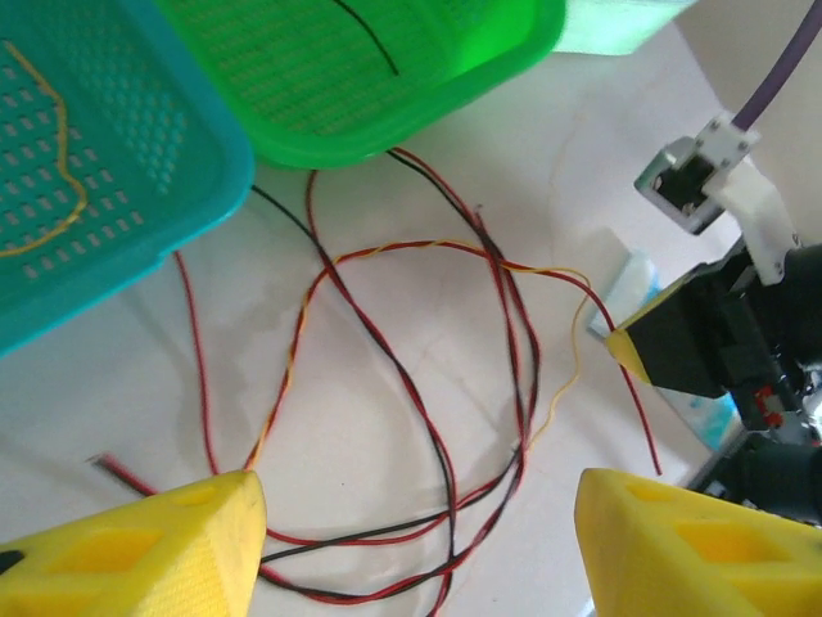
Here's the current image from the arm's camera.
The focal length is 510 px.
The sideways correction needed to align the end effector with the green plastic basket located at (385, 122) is 1.7 cm to the left.
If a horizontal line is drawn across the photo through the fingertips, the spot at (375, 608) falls below it.
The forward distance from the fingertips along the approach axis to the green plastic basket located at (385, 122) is 22.3 cm.
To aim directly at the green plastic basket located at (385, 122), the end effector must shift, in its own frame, up.
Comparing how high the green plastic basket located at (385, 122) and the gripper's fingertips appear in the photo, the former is higher.
